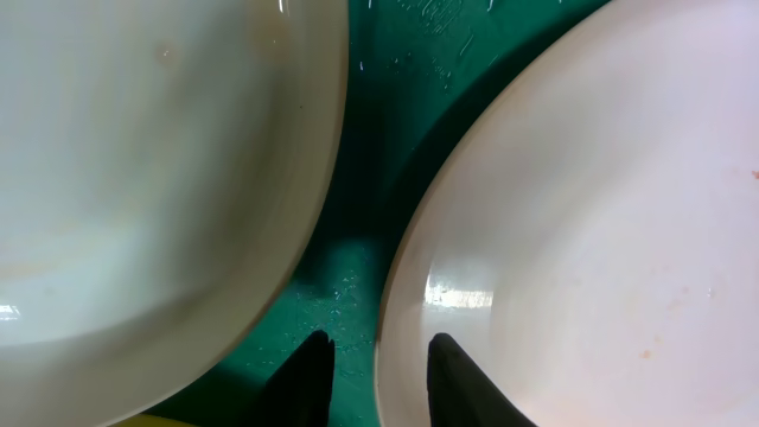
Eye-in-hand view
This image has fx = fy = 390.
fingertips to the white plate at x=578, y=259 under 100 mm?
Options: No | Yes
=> Yes
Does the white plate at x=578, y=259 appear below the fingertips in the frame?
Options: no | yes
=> no
